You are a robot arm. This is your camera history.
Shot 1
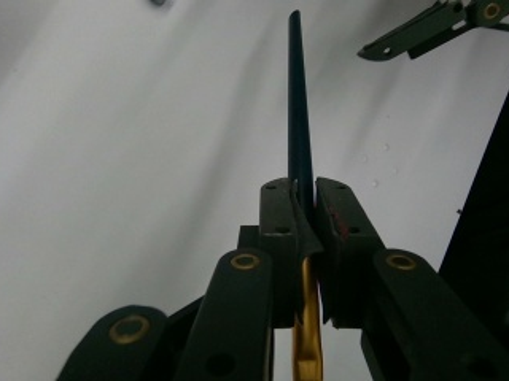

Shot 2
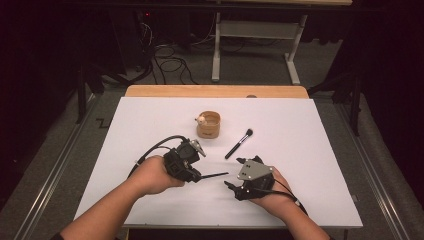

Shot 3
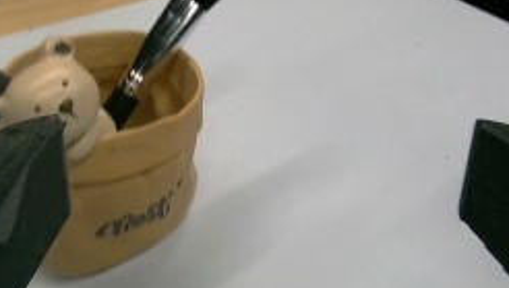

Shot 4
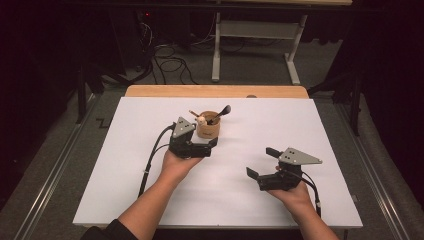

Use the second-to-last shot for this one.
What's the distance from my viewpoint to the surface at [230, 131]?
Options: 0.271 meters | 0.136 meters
0.271 meters
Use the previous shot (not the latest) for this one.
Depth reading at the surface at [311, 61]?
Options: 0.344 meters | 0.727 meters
0.344 meters
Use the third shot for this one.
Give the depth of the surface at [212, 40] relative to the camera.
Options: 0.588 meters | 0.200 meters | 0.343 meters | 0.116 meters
0.343 meters
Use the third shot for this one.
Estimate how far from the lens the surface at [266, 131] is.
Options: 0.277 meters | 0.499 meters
0.277 meters
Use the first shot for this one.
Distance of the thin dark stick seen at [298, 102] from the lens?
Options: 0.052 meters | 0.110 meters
0.110 meters
